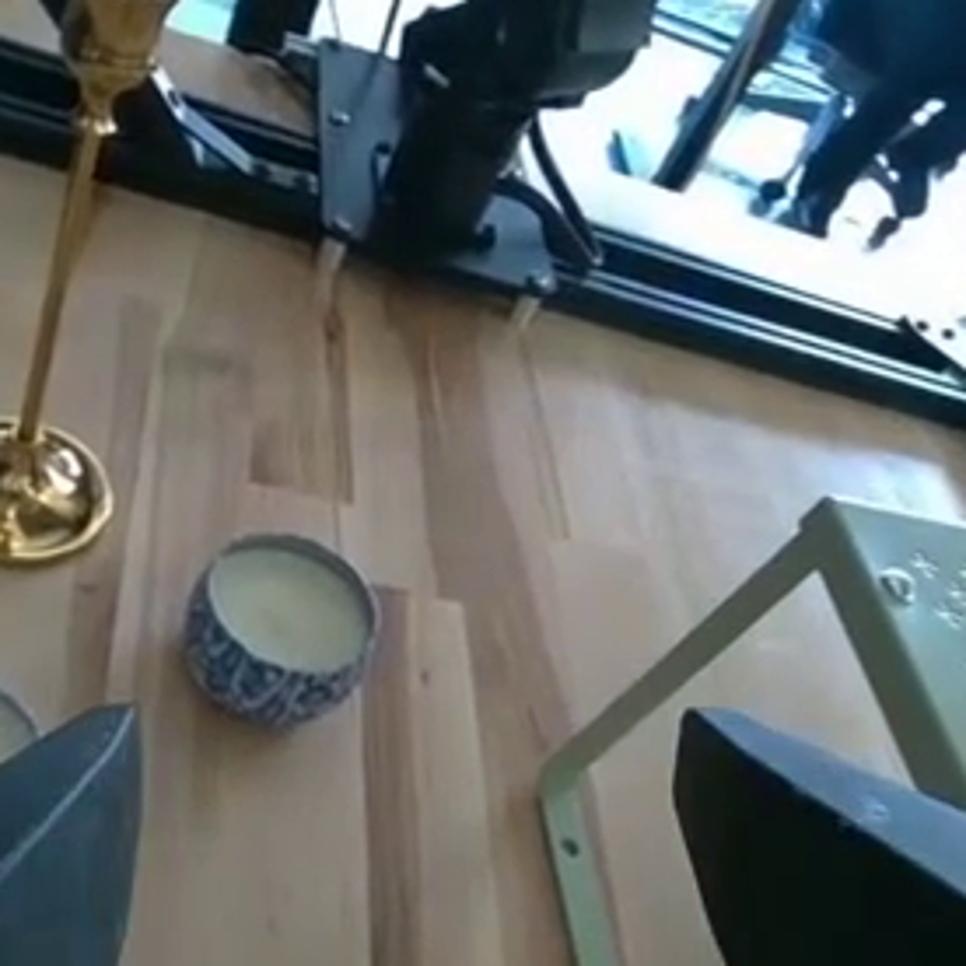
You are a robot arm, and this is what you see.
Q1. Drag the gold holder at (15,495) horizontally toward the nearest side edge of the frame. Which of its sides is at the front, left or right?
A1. left

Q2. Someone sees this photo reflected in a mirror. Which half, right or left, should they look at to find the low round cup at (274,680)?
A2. right

